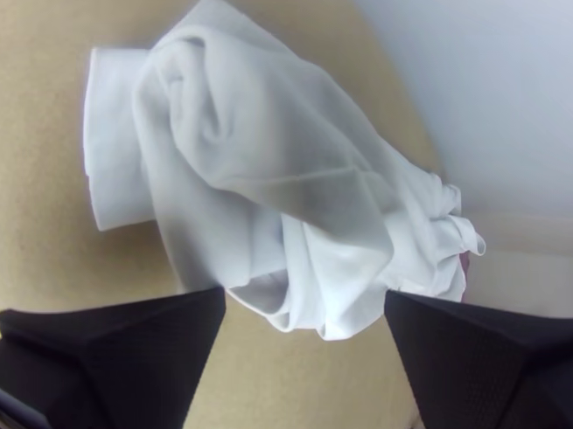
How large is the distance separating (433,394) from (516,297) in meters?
2.207

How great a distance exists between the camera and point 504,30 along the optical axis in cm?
29.1

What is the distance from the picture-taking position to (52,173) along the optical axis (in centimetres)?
8.4

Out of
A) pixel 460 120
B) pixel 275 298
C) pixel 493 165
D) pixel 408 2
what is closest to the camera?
pixel 275 298

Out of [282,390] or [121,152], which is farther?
[282,390]

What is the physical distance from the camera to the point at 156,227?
4.71 inches

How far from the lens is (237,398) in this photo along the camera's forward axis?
154 mm

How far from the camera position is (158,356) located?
0.064m

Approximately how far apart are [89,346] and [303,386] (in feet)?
0.665

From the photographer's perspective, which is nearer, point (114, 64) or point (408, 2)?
point (114, 64)

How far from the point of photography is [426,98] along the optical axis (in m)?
0.526

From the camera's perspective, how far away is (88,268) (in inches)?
3.78

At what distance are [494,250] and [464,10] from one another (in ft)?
6.563

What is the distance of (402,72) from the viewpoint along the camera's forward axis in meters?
0.475

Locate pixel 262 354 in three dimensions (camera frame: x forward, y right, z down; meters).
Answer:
(0.171, -0.015, 0.086)

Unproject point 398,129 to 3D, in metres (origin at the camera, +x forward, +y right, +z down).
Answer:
(0.338, 0.135, -0.104)

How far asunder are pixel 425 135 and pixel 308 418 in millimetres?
433
